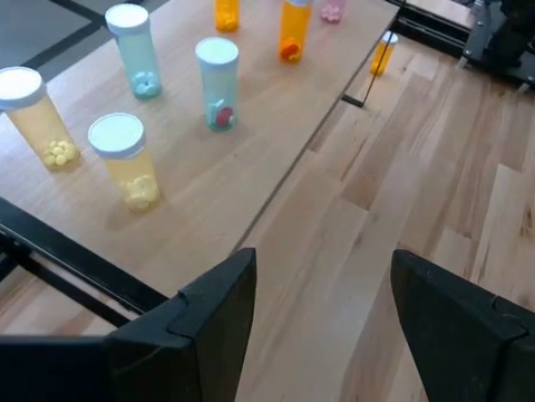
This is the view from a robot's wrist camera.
### What is the two-direction offset between the gripper axis and the white cap at 13,87?
(a) 15.9 centimeters right / 4.9 centimeters up
(b) 15.9 centimeters left / 4.9 centimeters down
(c) 15.9 centimeters right / 4.9 centimeters down
(d) 15.9 centimeters left / 4.9 centimeters up
(d)

### In the wrist-mounted camera's frame, is an up or a down shift needed to point at the yellow medicine bottle at 115,134?
(a) down
(b) up
(b)

### What side-to-side motion aligns the claw with the yellow medicine bottle at 115,134?
(a) 10.2 centimeters left
(b) 10.2 centimeters right
(a)

### What's the approach distance from the fingertips to the white cap at 13,87?
(a) 5.9 centimeters
(b) 28.7 centimeters
(c) 10.0 centimeters
(d) 16.9 centimeters
(c)

